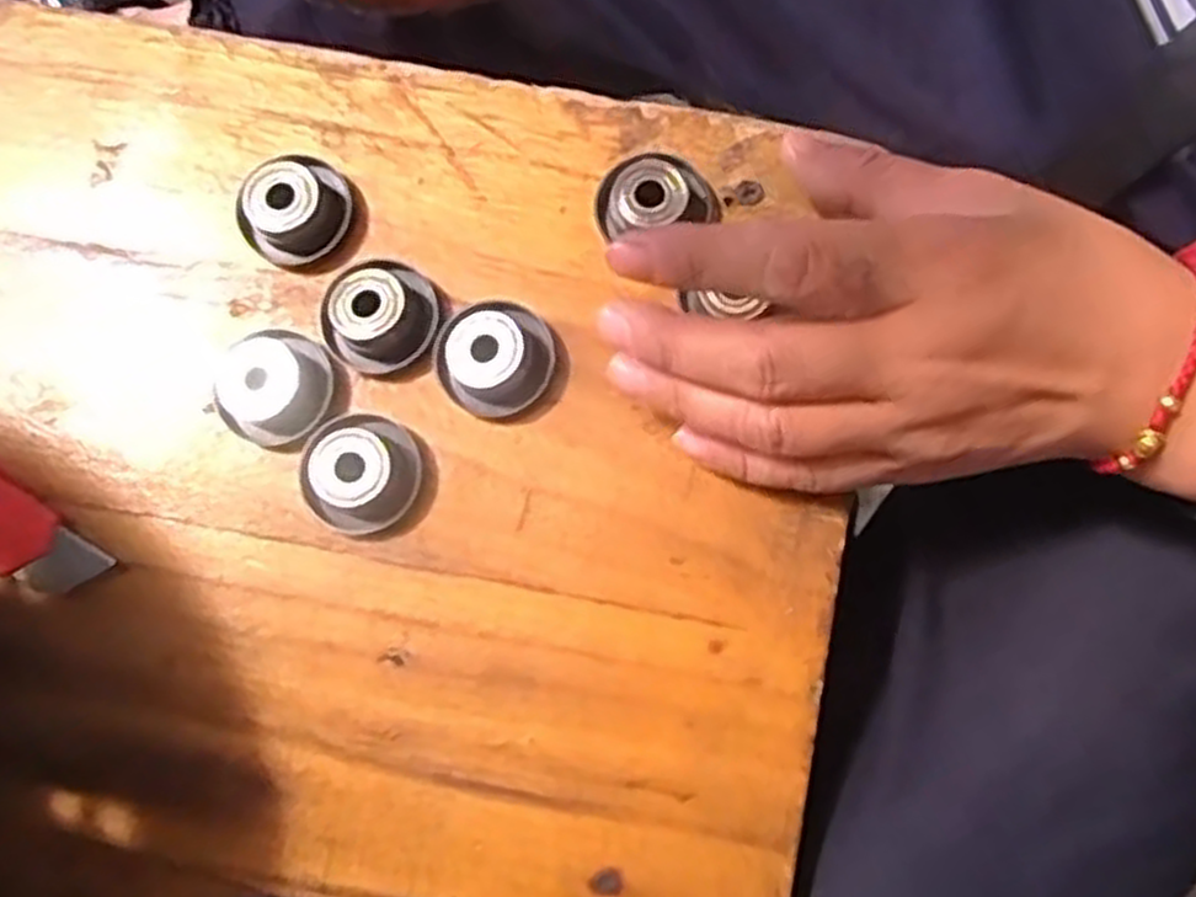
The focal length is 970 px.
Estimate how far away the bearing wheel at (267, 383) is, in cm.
27.1
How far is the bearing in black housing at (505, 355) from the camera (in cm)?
27.1
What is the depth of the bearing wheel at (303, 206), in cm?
28.0
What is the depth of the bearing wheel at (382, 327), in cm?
27.3
